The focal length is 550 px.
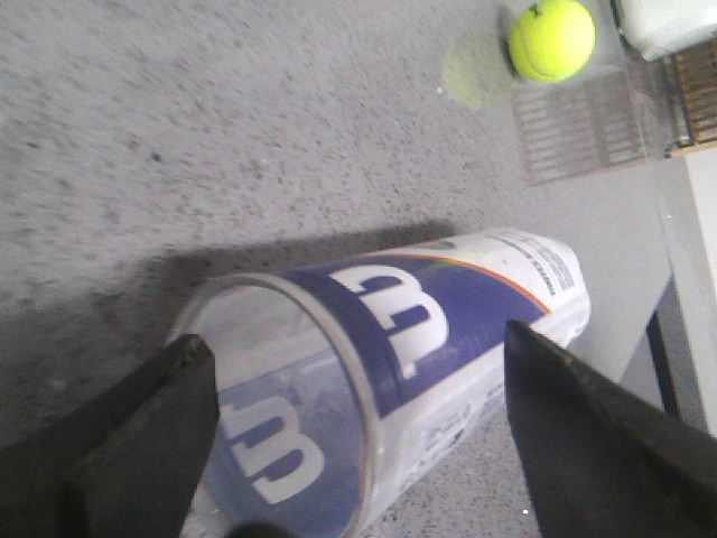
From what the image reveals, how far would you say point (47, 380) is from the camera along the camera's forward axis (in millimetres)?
138

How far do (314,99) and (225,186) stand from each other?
70 mm

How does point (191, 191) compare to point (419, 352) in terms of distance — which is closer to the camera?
point (419, 352)

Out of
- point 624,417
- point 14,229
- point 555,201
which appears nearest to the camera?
point 624,417

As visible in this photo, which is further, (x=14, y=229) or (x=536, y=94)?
(x=536, y=94)

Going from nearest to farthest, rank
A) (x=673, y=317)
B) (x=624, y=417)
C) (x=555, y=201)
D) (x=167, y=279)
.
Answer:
(x=624, y=417) → (x=167, y=279) → (x=555, y=201) → (x=673, y=317)

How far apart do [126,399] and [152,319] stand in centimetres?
8.2

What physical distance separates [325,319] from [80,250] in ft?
0.259

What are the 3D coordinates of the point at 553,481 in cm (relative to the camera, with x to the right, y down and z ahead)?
(3.3, 4.0, 9.4)

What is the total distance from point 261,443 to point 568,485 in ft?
0.267

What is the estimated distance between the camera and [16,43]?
0.482 feet

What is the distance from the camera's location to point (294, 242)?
21.4 cm

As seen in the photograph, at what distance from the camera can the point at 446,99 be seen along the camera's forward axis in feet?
1.127

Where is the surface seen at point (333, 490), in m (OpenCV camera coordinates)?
(-0.006, 0.060, 0.134)

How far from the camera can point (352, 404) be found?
0.487 ft

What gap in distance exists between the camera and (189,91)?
18.8 centimetres

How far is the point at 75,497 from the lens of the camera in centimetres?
6.5

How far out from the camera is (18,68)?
0.146 meters

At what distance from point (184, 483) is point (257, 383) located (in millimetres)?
52

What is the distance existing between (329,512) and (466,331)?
0.178 ft

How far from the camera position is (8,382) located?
0.430ft

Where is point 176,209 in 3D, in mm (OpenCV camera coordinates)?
(-58, -11, 174)

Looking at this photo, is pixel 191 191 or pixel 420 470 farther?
pixel 191 191
